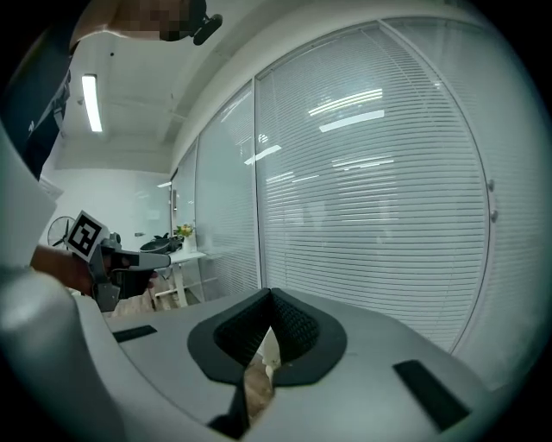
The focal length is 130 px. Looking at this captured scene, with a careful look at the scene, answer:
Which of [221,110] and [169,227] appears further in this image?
[169,227]

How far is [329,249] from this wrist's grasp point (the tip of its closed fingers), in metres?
0.358

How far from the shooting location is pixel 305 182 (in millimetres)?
451

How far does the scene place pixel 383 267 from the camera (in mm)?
309

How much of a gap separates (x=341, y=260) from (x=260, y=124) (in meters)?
0.691

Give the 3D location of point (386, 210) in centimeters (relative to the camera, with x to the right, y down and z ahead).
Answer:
(31.3, -2.6, 30.3)

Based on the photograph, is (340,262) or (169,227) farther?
(169,227)

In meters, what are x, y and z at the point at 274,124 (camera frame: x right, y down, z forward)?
(-0.006, -0.428, 0.514)

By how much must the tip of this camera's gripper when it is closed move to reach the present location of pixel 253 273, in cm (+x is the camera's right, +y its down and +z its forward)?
(-11.4, 23.2, 55.0)

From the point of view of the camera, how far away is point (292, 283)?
19.75 inches

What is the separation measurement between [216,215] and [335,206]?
751mm

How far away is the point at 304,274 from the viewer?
468mm

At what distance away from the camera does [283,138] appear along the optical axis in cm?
49.2

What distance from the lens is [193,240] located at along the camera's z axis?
105.0cm

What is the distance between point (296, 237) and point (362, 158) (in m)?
0.349

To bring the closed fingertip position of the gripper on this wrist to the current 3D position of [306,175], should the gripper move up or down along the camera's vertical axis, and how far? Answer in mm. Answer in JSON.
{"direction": "up", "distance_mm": 210}

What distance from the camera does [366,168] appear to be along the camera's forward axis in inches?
12.81

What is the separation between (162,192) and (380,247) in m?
2.655

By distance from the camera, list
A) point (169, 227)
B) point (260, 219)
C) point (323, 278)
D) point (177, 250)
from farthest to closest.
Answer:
point (169, 227), point (177, 250), point (260, 219), point (323, 278)

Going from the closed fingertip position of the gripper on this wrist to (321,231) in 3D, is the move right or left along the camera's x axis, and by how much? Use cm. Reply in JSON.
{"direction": "right", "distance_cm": 16.0}

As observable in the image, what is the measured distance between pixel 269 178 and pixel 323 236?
0.328m

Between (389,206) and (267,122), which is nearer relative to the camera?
(389,206)

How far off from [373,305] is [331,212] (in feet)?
1.116

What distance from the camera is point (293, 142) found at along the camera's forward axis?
466 millimetres

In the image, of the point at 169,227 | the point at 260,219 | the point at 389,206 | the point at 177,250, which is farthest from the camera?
the point at 169,227

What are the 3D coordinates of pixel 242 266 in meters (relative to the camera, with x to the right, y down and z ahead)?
(-0.188, 0.265, 0.703)

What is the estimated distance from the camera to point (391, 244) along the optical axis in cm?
29.8
